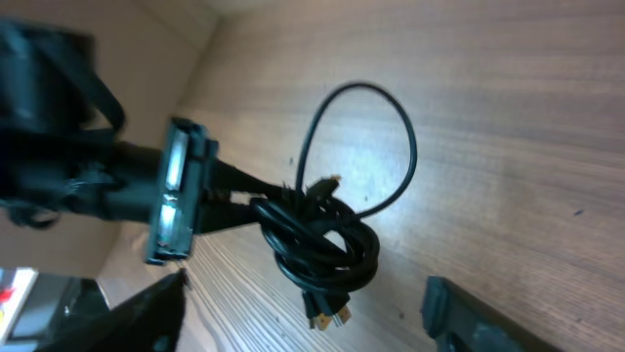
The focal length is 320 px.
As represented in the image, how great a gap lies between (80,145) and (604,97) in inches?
16.69

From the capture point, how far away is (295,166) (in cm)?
49.4

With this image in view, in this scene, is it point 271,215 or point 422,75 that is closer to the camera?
point 271,215

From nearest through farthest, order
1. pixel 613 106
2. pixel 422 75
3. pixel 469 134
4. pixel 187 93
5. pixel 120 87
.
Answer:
pixel 613 106
pixel 469 134
pixel 422 75
pixel 120 87
pixel 187 93

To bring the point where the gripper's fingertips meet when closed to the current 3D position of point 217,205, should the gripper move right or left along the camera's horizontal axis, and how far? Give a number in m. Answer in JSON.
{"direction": "left", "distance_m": 0.063}

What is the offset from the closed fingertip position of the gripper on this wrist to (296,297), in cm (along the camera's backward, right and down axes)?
(-32.0, -1.7, 12.5)

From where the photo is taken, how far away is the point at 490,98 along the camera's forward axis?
13.42 inches

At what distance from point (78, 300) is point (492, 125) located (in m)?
2.647

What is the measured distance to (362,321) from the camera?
0.349 m

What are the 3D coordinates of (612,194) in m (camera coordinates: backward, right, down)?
(-0.255, 0.247, 0.015)

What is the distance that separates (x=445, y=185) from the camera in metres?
0.341

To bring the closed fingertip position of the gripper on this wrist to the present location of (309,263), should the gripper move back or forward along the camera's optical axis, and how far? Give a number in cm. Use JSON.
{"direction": "forward", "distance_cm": 10.2}

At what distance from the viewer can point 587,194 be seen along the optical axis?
265mm

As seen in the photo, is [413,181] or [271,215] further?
[413,181]

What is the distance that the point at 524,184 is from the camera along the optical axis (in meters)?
0.296

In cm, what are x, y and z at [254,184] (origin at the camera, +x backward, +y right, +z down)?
(-22.9, -4.0, 0.6)

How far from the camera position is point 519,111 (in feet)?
1.046

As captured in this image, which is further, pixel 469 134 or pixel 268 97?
pixel 268 97

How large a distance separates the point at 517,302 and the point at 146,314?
0.996ft

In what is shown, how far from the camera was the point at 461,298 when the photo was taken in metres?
0.077

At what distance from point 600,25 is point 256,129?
0.479m

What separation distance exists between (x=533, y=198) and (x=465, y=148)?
0.083 metres

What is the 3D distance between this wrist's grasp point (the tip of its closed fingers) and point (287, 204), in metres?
0.131

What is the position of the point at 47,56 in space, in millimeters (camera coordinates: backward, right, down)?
(-184, -154, -70)

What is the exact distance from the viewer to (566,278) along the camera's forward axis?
256 mm

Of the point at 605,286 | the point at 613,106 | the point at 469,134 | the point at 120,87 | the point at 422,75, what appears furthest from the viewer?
the point at 120,87

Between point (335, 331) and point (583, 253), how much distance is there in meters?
0.251
